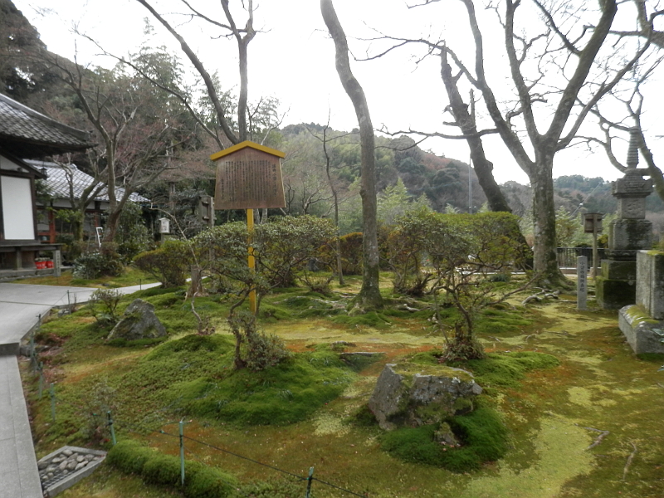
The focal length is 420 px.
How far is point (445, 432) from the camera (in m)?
3.39
